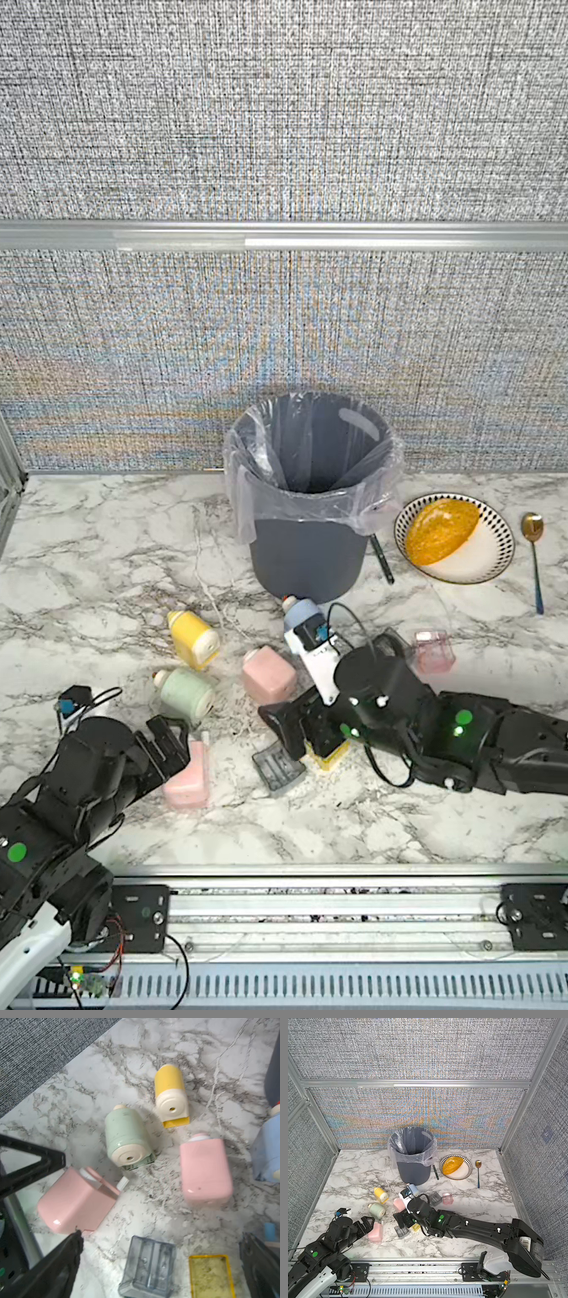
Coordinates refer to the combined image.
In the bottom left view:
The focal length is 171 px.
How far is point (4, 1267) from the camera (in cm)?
26.0
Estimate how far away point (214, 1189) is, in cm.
17.8
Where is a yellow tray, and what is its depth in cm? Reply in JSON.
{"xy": [211, 1279], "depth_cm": 20.7}
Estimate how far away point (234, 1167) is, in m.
0.261
